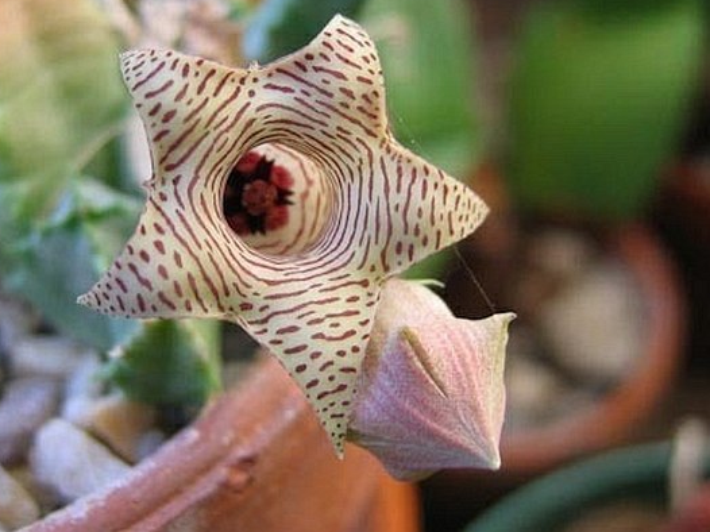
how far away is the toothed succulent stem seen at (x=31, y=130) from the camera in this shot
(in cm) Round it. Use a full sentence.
From where the picture was taken, the toothed succulent stem seen at (x=31, y=130) is about 24 centimetres away.
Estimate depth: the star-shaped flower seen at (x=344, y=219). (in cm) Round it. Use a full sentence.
The star-shaped flower seen at (x=344, y=219) has a depth from the camera of 20 centimetres.
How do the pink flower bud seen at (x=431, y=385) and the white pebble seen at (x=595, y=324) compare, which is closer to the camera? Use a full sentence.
Between the white pebble seen at (x=595, y=324) and the pink flower bud seen at (x=431, y=385), the nearer to the camera turns out to be the pink flower bud.
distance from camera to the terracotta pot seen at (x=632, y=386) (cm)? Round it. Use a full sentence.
The camera is separated from the terracotta pot seen at (x=632, y=386) by 37 centimetres.
